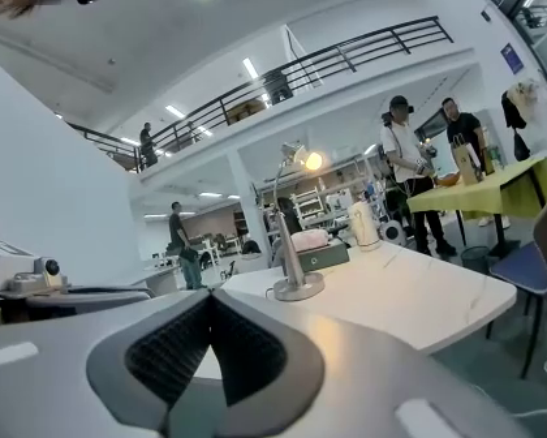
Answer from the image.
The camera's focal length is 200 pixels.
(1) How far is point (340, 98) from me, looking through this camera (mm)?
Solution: 2974 millimeters
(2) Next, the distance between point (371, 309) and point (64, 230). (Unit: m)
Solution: 2.010 meters
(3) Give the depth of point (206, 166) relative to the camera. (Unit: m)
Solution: 3.788 meters
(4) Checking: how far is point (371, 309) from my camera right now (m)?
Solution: 0.381 meters
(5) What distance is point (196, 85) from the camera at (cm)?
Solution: 470.3 centimeters
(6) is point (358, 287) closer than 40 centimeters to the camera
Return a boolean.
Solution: false
